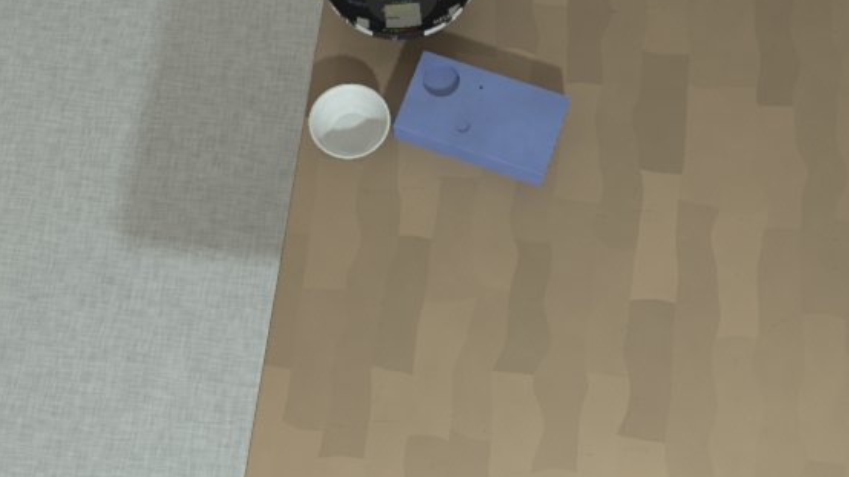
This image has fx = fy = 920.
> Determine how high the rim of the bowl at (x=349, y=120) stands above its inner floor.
35 millimetres
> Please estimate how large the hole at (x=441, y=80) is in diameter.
45 millimetres
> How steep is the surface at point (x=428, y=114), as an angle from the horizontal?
0 deg
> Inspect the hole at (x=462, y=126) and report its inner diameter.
17 millimetres
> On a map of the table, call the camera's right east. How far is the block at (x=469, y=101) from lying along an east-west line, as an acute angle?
20 deg
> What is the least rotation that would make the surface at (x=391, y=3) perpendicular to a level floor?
90 deg
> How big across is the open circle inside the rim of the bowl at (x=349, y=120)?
91 millimetres
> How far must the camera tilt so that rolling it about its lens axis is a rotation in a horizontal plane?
17 deg
